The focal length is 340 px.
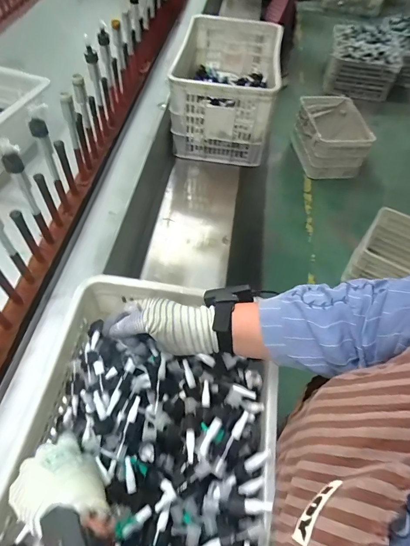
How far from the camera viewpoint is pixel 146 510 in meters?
0.456

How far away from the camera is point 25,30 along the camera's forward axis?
1.431m

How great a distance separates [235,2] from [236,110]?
1.592 m

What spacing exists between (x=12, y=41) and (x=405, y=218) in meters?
1.889

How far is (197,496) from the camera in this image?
0.461 m

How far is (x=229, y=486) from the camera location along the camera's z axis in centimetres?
45.0

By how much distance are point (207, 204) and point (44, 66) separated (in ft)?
3.421

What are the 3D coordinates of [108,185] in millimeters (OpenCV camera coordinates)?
(-247, -225, 869)

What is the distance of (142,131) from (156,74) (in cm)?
38.9

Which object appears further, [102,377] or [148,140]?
[148,140]

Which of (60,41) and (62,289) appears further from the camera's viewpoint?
(60,41)

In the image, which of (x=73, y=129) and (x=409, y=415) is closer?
(x=409, y=415)

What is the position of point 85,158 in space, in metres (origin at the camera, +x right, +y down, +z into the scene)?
(-0.291, -0.281, 0.829)

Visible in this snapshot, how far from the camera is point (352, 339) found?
38.8 cm

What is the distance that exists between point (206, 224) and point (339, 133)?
51.13 inches

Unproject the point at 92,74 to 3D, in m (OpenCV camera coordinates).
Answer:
(-0.267, -0.471, 0.805)

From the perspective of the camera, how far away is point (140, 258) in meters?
0.951

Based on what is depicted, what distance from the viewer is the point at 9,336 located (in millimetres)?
613

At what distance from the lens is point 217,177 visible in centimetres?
122.4

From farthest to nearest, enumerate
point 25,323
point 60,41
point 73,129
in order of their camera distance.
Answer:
point 60,41, point 73,129, point 25,323

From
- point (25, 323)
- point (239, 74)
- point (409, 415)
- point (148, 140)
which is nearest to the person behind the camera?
point (409, 415)

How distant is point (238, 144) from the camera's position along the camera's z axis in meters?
1.176

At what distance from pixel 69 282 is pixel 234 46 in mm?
1136
